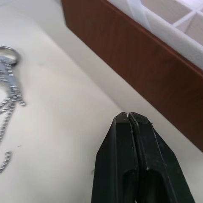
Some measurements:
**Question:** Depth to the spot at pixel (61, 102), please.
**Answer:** 0.129 m.

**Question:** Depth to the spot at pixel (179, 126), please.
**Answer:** 0.114 m.

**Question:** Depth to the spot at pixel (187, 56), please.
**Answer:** 0.080 m.

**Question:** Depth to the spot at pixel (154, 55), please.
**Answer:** 0.095 m.

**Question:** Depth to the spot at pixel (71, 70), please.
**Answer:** 0.144 m.

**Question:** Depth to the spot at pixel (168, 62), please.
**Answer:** 0.089 m.

